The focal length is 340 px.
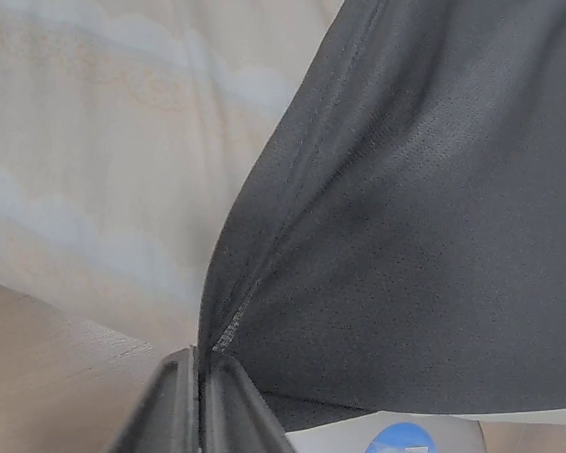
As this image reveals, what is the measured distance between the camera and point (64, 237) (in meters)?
0.10

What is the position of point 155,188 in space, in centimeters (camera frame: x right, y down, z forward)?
(-4.0, -1.2, 10.4)

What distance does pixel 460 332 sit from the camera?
15.5cm

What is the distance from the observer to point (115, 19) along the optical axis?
104mm

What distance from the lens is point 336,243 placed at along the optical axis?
0.13 m

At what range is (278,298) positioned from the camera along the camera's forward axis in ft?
0.41

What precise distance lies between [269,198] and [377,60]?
0.07 m

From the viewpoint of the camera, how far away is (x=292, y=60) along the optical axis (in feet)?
0.40

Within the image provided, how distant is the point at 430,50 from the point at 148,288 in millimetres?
152

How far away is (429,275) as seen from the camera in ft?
0.48

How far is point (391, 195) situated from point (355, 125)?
3.1 cm

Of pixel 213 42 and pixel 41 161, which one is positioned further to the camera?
pixel 213 42

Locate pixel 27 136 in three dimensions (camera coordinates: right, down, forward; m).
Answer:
(-0.084, -0.029, 0.090)

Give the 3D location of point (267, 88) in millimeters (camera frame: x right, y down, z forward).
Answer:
(-4, -49, 119)

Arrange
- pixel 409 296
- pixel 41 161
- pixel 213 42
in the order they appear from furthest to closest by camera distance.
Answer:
pixel 409 296
pixel 213 42
pixel 41 161

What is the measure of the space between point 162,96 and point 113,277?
6.4 centimetres

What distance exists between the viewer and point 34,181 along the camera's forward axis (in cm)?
9.1

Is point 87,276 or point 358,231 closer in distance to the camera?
point 87,276

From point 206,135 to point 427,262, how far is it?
0.10 m

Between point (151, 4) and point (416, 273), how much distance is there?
0.497ft

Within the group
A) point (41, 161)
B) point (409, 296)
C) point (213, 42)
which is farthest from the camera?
point (409, 296)

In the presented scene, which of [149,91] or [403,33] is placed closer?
[149,91]

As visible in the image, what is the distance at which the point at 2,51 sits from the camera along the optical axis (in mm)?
88
